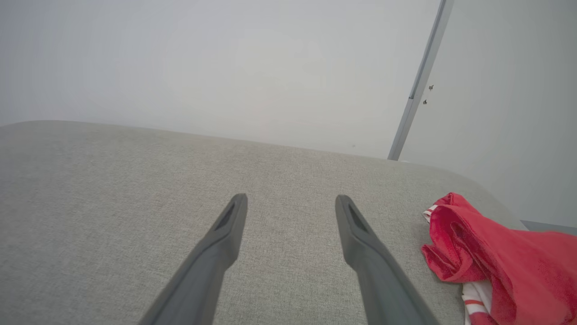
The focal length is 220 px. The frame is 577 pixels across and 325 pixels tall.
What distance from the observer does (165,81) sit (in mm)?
577

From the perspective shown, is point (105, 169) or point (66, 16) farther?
point (66, 16)

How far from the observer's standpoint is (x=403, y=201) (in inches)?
12.40

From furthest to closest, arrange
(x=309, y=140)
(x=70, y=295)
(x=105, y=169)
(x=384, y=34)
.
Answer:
(x=309, y=140) → (x=384, y=34) → (x=105, y=169) → (x=70, y=295)

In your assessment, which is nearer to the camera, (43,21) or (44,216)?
(44,216)

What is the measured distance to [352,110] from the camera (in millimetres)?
576

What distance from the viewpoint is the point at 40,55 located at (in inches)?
22.47

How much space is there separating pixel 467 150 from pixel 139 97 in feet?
3.21

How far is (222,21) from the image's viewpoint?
49.8 centimetres

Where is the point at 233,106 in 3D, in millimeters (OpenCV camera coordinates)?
(-145, -149, 594)

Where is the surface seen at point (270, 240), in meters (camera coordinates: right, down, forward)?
(-0.018, 0.082, 0.234)

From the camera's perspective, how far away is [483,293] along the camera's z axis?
185mm

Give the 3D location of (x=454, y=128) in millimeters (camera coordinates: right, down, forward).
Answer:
(495, -100, 655)

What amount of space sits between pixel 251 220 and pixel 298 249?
62mm

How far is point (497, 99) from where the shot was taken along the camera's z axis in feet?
1.99

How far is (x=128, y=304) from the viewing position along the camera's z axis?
17.7 cm

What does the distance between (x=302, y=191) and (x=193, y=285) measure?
0.25 m

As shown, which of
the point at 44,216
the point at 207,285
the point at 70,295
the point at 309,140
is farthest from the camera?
the point at 309,140

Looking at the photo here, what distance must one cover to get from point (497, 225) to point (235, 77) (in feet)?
1.82

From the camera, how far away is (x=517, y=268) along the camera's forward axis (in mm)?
166

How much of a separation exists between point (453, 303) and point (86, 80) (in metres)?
0.88

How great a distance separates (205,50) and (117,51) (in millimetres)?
236

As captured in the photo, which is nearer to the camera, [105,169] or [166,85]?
[105,169]
